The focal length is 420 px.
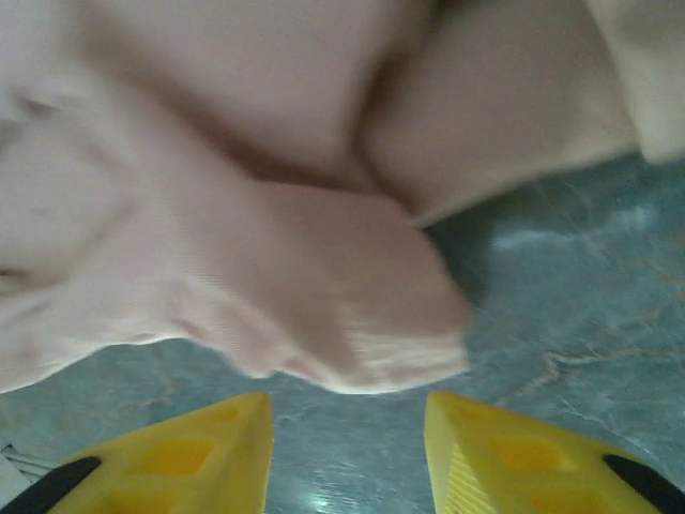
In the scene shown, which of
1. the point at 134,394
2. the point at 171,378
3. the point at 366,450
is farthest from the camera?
the point at 134,394

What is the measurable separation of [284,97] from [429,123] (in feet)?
0.125

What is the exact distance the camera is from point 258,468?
0.081 meters

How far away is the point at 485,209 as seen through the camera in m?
0.117

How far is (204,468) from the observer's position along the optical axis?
2.42 inches

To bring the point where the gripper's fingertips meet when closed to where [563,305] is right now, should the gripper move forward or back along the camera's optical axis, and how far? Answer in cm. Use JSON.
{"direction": "forward", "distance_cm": 2.9}

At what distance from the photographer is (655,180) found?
9.6 centimetres

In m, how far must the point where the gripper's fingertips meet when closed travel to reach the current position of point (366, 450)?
0.130

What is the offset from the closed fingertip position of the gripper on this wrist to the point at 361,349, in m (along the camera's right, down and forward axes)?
(0.003, -0.010, 0.018)

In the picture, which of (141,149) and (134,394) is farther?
(134,394)

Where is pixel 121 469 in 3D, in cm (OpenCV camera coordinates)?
(-3.3, 3.2, 6.1)

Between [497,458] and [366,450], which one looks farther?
[366,450]

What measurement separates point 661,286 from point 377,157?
8.1cm

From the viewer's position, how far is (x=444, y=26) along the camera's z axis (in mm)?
94

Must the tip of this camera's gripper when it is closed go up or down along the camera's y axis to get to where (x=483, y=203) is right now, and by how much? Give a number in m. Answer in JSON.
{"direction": "up", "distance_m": 0.049}

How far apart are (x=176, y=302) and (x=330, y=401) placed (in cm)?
8.6

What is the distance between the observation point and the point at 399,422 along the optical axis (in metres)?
0.183

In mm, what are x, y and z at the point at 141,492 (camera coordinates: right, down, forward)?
(-29, 33, 58)

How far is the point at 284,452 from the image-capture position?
0.244 meters

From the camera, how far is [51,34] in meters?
0.134

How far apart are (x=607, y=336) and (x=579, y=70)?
0.248 ft

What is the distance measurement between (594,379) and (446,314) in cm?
6.3

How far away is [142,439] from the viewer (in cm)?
6.9

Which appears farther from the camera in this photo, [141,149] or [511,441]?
[141,149]

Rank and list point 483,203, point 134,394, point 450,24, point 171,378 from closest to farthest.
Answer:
point 450,24
point 483,203
point 171,378
point 134,394

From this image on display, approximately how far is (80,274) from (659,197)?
204 mm

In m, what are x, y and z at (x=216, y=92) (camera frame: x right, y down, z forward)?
(-0.037, -0.045, 0.117)
